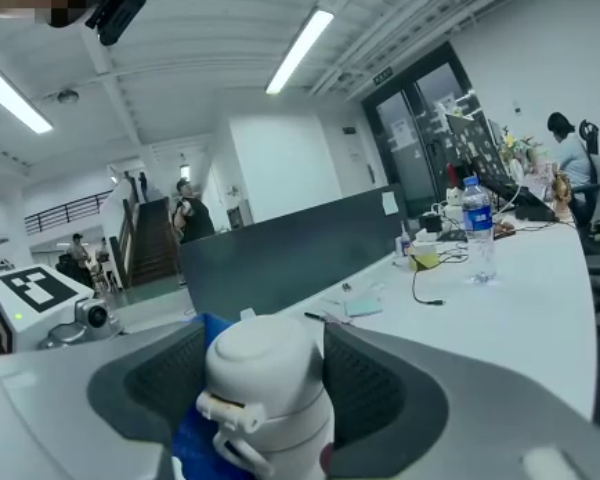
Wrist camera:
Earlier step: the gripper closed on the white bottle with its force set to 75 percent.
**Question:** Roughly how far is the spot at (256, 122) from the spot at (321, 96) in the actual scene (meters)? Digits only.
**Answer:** 1.36

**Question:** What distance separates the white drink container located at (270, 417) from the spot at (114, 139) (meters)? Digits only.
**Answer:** 3.93

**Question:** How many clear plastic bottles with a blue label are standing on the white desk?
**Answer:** There is one clear plastic bottle with a blue label on the desk.

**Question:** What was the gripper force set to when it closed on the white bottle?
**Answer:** 75 percent

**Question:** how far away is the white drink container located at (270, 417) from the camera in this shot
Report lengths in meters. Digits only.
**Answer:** 0.08

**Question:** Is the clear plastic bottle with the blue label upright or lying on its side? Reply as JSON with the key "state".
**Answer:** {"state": "upright"}

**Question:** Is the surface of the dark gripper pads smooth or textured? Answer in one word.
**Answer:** Textured

